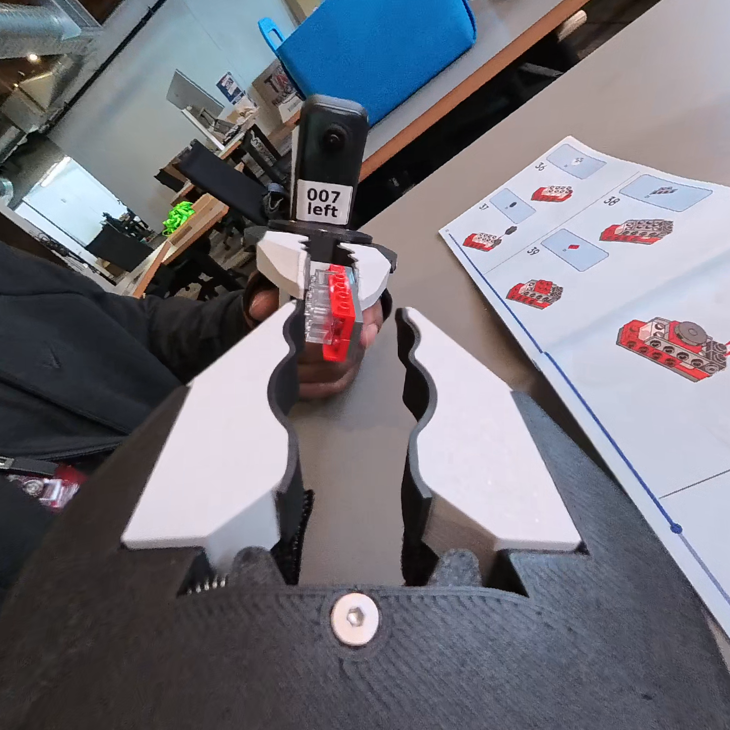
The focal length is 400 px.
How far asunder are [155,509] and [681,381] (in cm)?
18.3

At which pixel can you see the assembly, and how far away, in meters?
(334, 312), 0.136 meters

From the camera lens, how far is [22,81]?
15.389 feet

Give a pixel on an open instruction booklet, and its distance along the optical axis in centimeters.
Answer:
(654, 332), 17.1 centimeters

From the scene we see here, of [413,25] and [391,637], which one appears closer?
[391,637]

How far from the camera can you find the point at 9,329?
280mm

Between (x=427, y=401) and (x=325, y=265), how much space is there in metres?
0.183

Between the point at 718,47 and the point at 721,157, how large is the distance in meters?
0.138

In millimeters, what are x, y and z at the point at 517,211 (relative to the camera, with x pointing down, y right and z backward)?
(-125, 122, -316)

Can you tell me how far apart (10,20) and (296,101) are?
299.6 centimetres

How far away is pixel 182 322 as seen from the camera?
387mm

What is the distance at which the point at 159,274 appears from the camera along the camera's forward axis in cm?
203.0

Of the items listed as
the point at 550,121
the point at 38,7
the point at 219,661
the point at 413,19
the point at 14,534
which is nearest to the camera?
the point at 219,661

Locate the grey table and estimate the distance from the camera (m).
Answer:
(654, 84), 0.308 m

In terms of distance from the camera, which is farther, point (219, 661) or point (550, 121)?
point (550, 121)

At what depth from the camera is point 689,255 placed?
0.200 meters

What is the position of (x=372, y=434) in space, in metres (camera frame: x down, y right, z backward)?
(0.045, 0.004, -0.270)

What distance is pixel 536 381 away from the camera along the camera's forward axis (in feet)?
0.724

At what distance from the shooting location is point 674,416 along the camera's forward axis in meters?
0.157

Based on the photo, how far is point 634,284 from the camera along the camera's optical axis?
0.209m
